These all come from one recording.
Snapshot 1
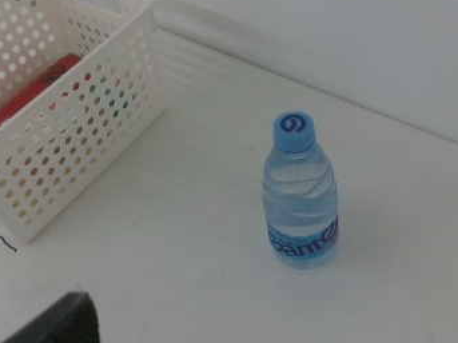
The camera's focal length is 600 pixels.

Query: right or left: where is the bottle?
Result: right
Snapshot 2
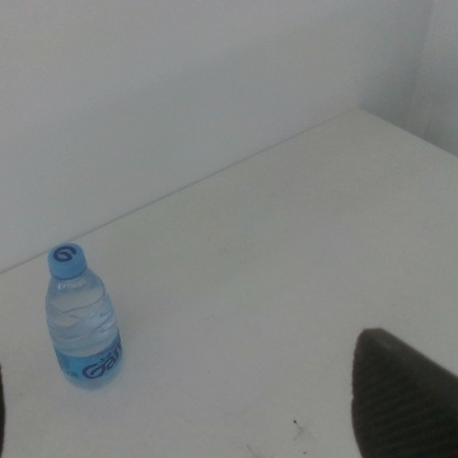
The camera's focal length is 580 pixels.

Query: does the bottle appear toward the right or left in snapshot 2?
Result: left
